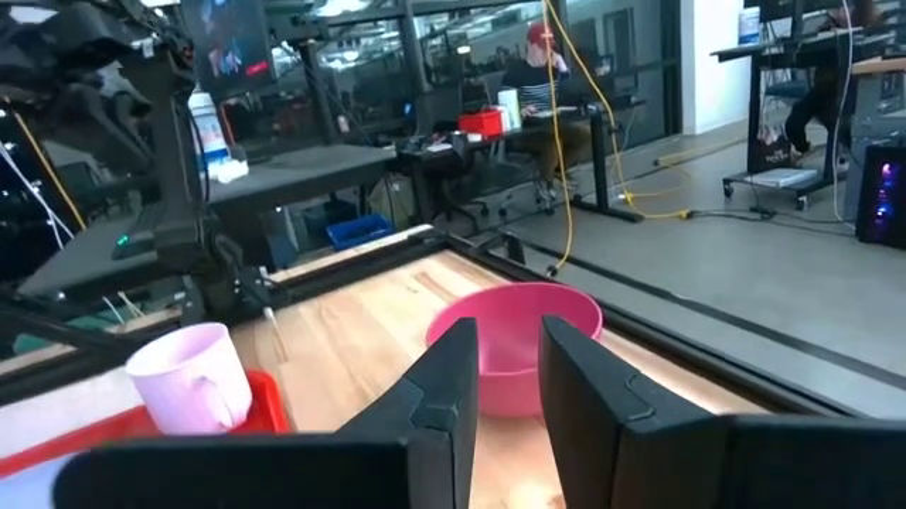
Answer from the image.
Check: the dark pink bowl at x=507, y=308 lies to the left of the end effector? No
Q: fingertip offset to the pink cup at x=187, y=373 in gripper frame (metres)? left 0.248, down 0.177, forward 0.236
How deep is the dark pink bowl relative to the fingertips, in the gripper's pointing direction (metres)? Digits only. 0.316
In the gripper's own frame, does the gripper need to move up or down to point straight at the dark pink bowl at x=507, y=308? down
